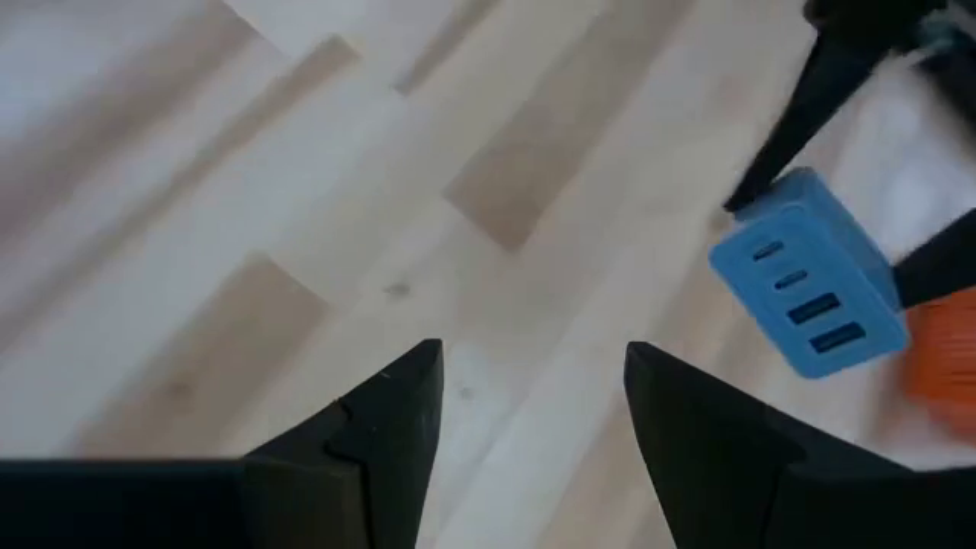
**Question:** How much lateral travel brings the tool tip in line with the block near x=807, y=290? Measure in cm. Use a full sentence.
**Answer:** The arm's lateral step to align the jaws with the block near x=807, y=290 is 7.1 cm to the right.

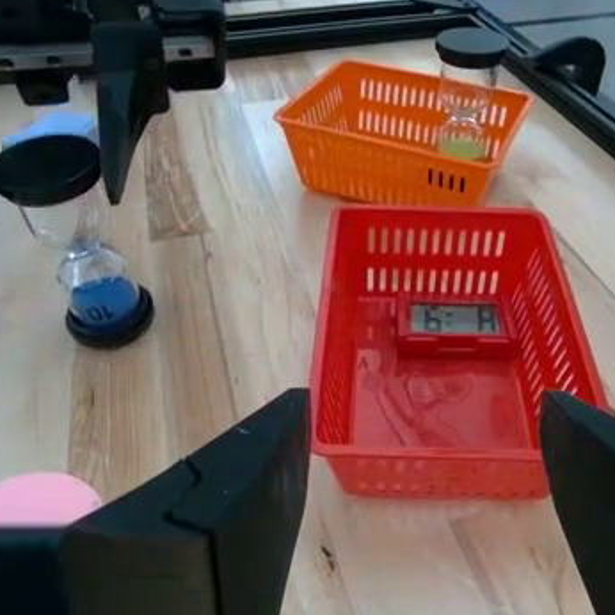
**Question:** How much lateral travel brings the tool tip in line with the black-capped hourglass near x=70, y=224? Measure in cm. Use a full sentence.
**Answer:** The arm's lateral step to align the jaws with the black-capped hourglass near x=70, y=224 is 14.8 cm to the left.

